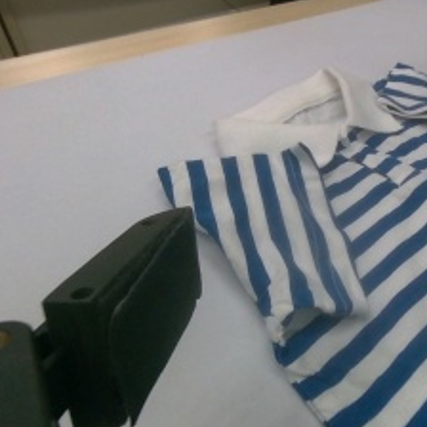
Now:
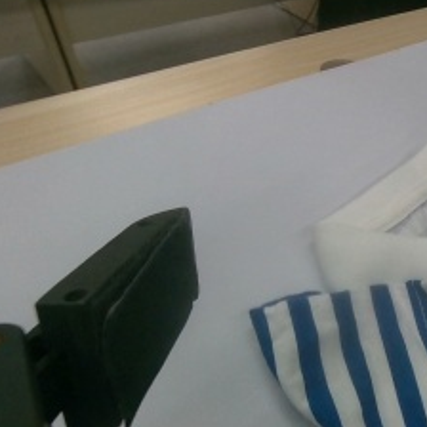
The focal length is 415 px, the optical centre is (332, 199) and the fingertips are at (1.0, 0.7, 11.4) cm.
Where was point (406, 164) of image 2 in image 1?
[298, 85]
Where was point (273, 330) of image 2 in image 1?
[174, 179]
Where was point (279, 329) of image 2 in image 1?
[178, 177]
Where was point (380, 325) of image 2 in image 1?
[257, 176]
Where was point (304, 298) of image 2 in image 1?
[199, 160]
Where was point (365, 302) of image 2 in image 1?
[247, 163]
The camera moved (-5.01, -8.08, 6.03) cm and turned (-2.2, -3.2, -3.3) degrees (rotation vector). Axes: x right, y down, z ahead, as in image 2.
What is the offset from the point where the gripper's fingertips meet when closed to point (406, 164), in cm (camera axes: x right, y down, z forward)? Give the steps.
Same point in image 1: (298, 85)
Lens distortion: small
Without the rotation = (298, 85) rotated by (2.2, 3.2, 3.3) degrees = (328, 67)
Disparity in y = 67 - 164 = -97 px
Pixels from centre = 67 - 199 = -132 px
Depth = (focal length * move down - pixels from centre * move ahead) / disparity = (415 * (-8.08) - (-132) * 6.03) / (-97) = (-3353.2 - (-795.96)) / (-97) = -2557.24 / (-97) = 26.4 cm
Right of the camera = (x - centre x) * depth / focal length = (406 - 332) * 26.4 / 415 = 4.7 cm
Down from the camera = (y - centre y) * depth / focal length = (164 - 199) * 26.4 / 415 = -2.2 cm
From the fingertips = (right, down, depth) - fingertips = (4.7, -2.2, 26.4) - (1.0, 0.7, 11.4) = (3.7, -2.9, 15.0) cm
Between the fingers? no
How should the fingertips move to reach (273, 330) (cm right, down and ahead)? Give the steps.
Same point in image 1: (174, 179)
Lens distortion: small
Without the rotation = (174, 179) rotated by (2.2, 3.2, 3.3) degrees = (201, 155)
Disparity in y = 155 - 330 = -175 px
Pixels from centre = 155 - 199 = -44 px
Depth = (focal length * move down - pixels from centre * move ahead) / disparity = (415 * (-8.08) - (-44) * 6.03) / (-175) = (-3353.2 - (-265.32)) / (-175) = -3087.88 / (-175) = 17.6 cm
Right of the camera = (x - centre x) * depth / focal length = (273 - 332) * 17.6 / 415 = -2.5 cm
Down from the camera = (y - centre y) * depth / focal length = (330 - 199) * 17.6 / 415 = 5.6 cm
From the fingertips = (right, down, depth) - fingertips = (-2.5, 5.6, 17.6) - (1.0, 0.7, 11.4) = (-3.5, 4.9, 6.2) cm
Between the fingers? no
